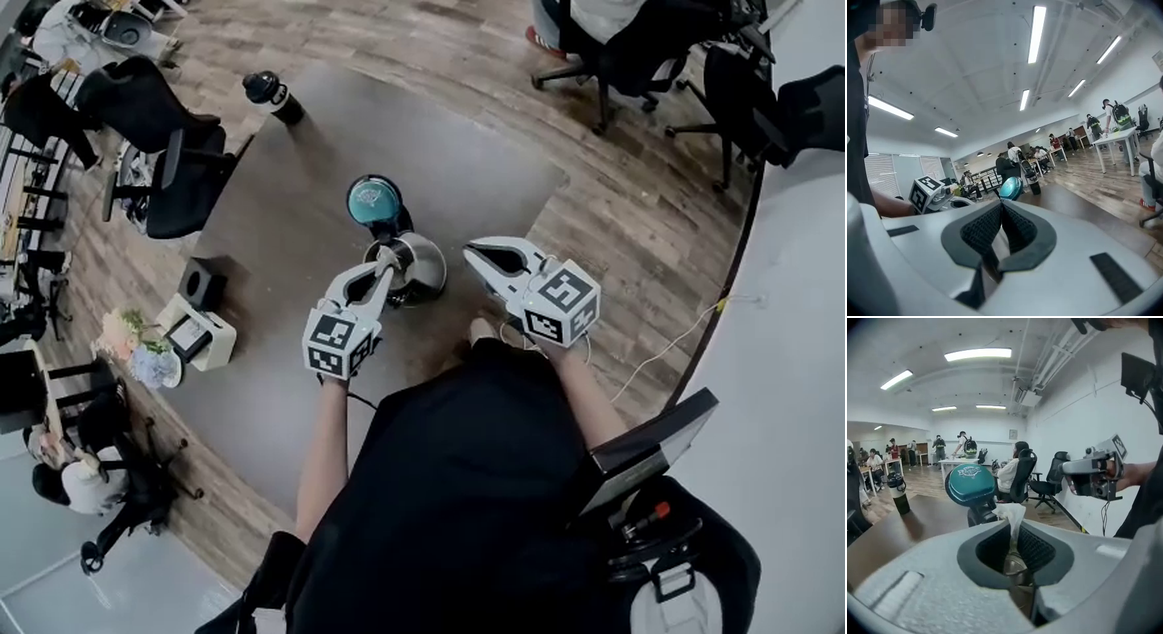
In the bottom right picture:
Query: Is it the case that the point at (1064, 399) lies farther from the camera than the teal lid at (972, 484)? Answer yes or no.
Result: Yes.
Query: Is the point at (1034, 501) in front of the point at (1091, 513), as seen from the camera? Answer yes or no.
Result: No.
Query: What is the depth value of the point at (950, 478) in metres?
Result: 0.15 m.
